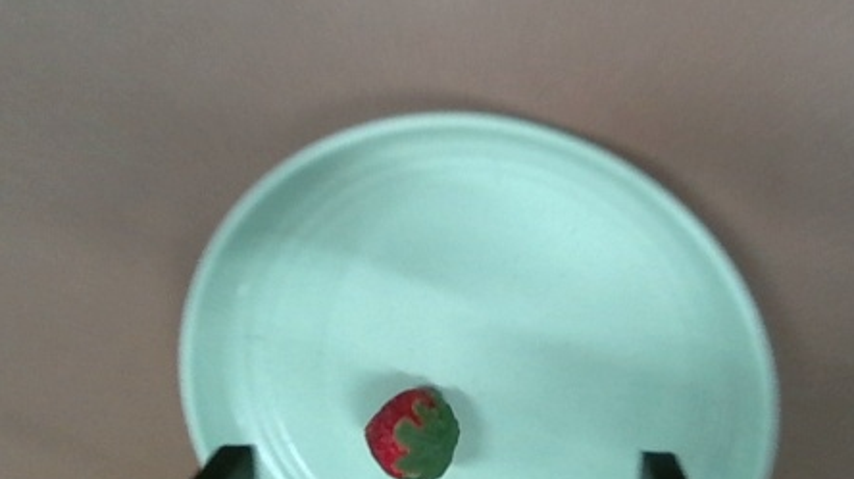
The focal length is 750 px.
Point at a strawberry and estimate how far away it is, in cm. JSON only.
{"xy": [414, 431], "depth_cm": 24.7}
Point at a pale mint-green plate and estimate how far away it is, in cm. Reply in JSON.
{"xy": [481, 258], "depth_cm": 25.4}
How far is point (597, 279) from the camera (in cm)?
24.7
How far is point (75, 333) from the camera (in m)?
0.297
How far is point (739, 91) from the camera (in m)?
0.231
